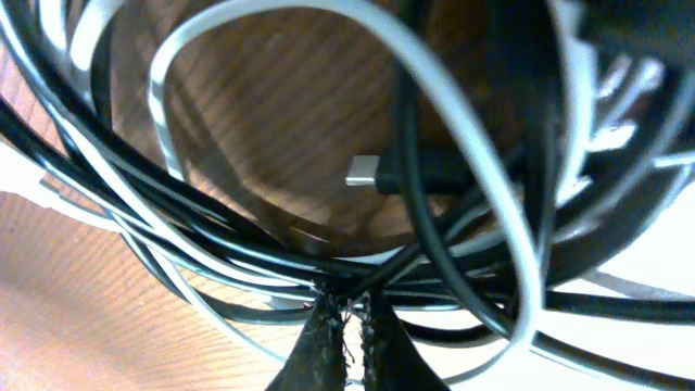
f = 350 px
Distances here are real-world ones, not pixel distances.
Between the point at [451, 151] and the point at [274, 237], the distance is 60 millimetres.
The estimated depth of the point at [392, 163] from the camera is 75 millimetres.
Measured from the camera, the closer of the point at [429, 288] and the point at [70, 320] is the point at [429, 288].
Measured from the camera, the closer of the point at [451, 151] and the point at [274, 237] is the point at [451, 151].
